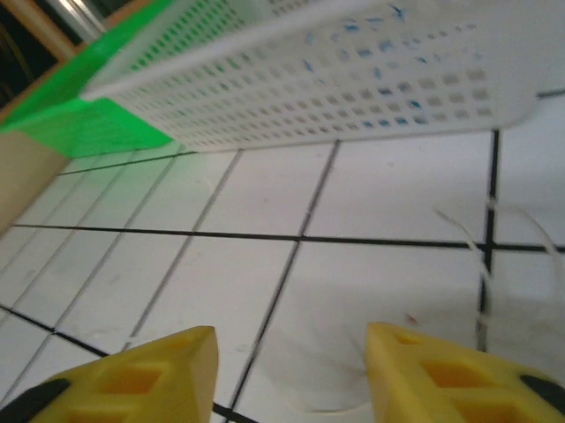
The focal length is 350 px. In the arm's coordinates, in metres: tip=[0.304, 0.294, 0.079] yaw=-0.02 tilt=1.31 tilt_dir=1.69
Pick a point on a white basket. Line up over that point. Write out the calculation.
White basket: at (353, 88)
Where the gripper would land: (372, 415)
Gap right in the picture ≈ 0.038 m, ignoring height (the point only appears left of the landing spot because of the viewpoint)
Gap up in the picture ≈ 0.137 m
Picture right, in the arm's axes = (cos(yaw), sin(yaw)) = (cos(-0.02), sin(-0.02)) = (1.000, -0.020)
Picture up, in the arm's axes = (-sin(yaw), cos(yaw)) = (0.020, 1.000)
Move = gap right · picture right + gap up · picture up = 0.038 · (1.000, -0.020) + 0.137 · (0.020, 1.000) = (0.041, 0.136) m
Goal = tip + move = (0.304, 0.294) + (0.041, 0.136) = (0.345, 0.430) m
Distance to move = √(0.041² + 0.136²) = 0.142 m
Lined up before moving (within 0.02 m)? 0.142 ≥ 0.02, so no
